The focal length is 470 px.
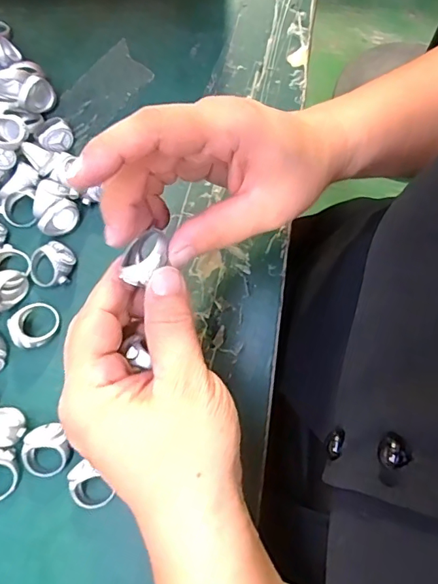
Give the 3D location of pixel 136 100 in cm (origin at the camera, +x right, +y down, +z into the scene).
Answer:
(-6.1, -14.2, 32.9)

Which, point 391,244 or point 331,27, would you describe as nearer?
point 391,244

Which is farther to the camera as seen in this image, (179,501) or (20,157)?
(20,157)

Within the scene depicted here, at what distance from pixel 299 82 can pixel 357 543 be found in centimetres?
27.6

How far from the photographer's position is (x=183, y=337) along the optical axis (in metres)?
0.211

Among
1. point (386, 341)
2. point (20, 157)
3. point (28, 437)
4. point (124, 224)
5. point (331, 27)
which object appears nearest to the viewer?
point (386, 341)

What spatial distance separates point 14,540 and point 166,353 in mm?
157

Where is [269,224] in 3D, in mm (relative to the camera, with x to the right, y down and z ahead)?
(25, -34, 221)

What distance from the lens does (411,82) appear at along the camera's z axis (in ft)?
0.858

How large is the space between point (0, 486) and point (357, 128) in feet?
0.917

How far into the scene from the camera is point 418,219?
7.88 inches

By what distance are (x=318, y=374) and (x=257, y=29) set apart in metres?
0.255

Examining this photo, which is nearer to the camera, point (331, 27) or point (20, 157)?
point (20, 157)

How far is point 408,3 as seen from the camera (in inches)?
44.46

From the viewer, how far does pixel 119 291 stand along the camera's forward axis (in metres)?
0.231

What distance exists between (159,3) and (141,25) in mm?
25

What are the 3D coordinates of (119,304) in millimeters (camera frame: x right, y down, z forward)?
(-45, 3, 230)

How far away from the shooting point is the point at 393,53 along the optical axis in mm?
1055

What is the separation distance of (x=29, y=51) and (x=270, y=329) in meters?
0.280

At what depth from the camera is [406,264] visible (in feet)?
0.643

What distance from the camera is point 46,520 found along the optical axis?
29.2 cm

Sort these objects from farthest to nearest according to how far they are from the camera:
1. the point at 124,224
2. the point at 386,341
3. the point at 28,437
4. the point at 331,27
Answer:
the point at 331,27 → the point at 28,437 → the point at 124,224 → the point at 386,341

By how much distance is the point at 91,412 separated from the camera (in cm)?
20.4
